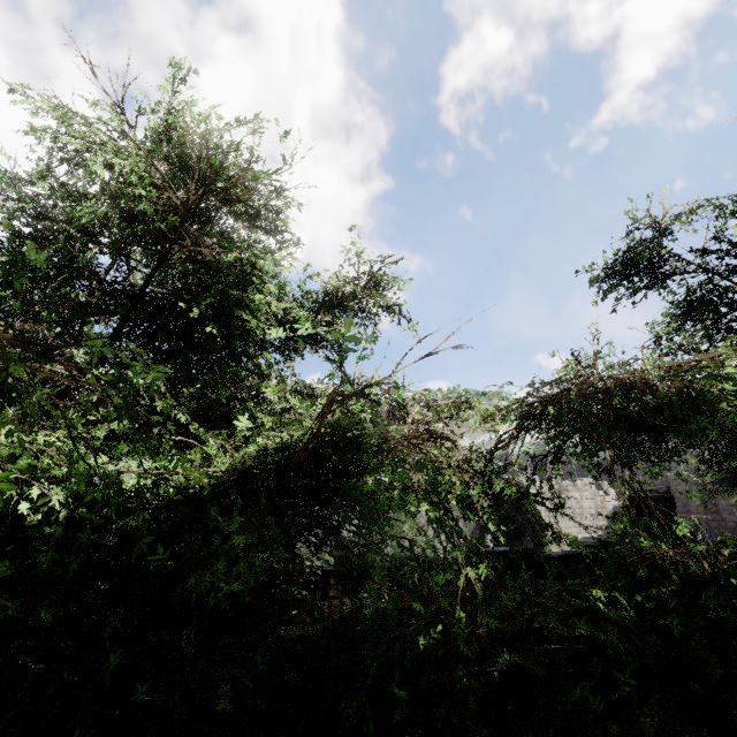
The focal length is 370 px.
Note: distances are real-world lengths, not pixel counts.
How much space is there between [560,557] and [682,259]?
21.7ft

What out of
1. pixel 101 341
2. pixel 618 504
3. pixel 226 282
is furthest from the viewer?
pixel 618 504

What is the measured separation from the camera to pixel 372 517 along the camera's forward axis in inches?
121

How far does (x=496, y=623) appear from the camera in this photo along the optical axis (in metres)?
2.70

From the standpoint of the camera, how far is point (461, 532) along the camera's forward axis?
3.10 meters

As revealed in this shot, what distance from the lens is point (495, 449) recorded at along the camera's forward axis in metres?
3.62

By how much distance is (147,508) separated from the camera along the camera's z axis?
2301 millimetres

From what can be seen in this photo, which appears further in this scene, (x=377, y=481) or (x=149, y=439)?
(x=377, y=481)

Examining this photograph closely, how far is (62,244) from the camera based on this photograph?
3408mm

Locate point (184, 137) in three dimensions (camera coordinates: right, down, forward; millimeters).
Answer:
(-1551, -1949, 3111)

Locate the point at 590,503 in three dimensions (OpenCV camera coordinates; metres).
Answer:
(16.92, 10.33, 28.12)

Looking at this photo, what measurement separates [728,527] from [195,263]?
30018 millimetres

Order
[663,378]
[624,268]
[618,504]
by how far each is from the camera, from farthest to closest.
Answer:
1. [618,504]
2. [624,268]
3. [663,378]

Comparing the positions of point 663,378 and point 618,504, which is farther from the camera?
point 618,504

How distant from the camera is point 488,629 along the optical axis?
13.5ft

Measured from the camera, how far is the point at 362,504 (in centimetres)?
288

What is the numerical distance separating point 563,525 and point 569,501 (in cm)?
185

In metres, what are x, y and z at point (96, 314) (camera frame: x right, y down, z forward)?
(-3.21, -0.63, 4.34)

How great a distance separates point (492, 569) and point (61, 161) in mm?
10059

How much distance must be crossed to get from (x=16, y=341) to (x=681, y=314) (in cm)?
731

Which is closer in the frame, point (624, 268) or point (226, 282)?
point (226, 282)

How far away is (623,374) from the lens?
274 centimetres

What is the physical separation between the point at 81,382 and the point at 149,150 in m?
3.01
